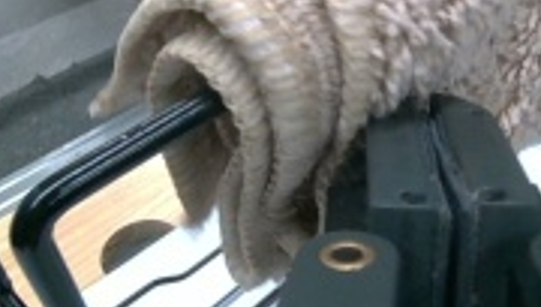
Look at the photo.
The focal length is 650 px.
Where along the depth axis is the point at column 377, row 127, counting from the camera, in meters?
It's 0.094 m away.

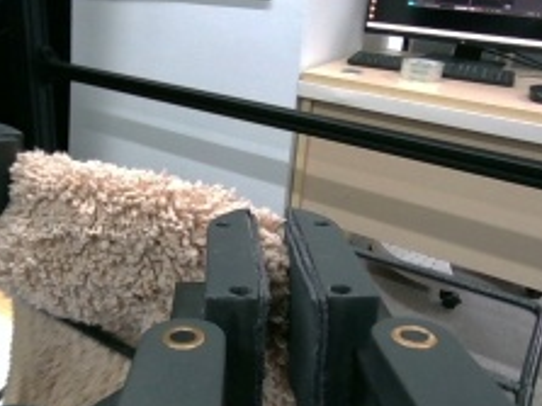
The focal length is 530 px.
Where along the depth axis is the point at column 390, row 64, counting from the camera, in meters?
It's 1.501 m away.

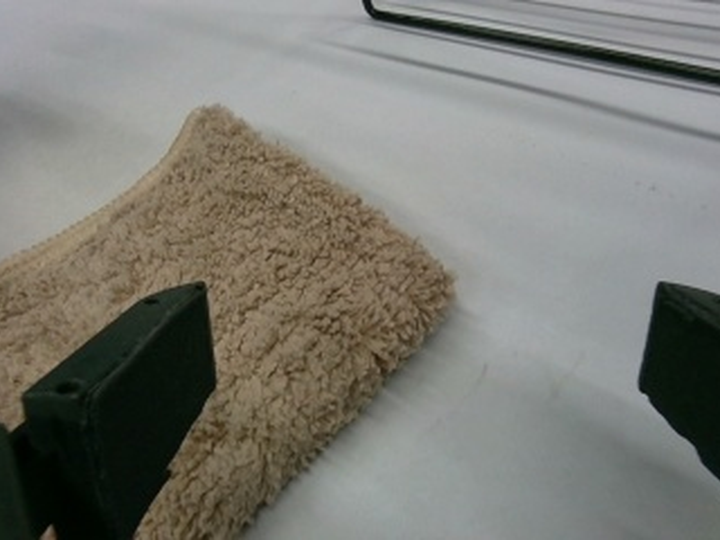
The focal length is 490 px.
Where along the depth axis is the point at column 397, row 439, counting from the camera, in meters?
It's 0.129 m away.

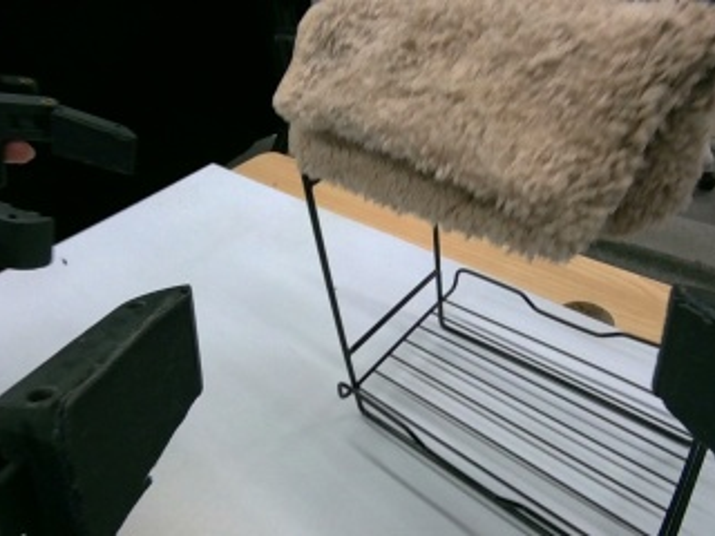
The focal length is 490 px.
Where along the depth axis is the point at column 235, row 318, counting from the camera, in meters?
It's 0.463 m away.

